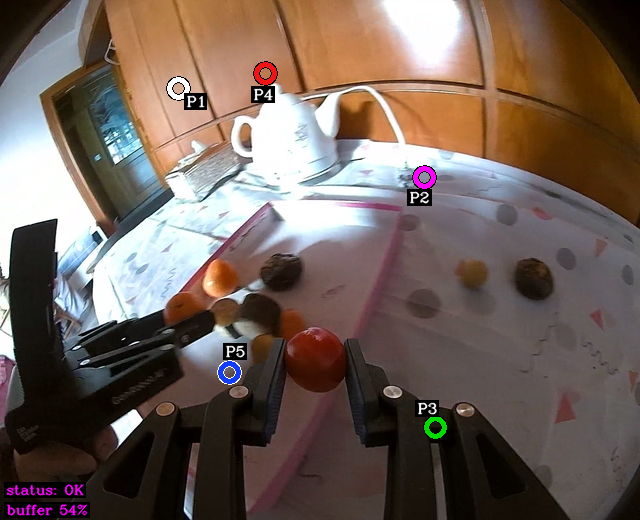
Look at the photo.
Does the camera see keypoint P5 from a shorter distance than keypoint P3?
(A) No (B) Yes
A
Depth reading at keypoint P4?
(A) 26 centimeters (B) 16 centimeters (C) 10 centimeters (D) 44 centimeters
D
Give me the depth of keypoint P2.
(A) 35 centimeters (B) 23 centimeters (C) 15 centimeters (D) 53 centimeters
A
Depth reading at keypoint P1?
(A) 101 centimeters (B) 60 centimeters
B
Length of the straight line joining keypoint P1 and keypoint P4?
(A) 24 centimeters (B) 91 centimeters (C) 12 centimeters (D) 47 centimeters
D
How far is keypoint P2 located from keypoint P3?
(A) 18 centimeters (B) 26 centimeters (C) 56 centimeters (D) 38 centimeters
D
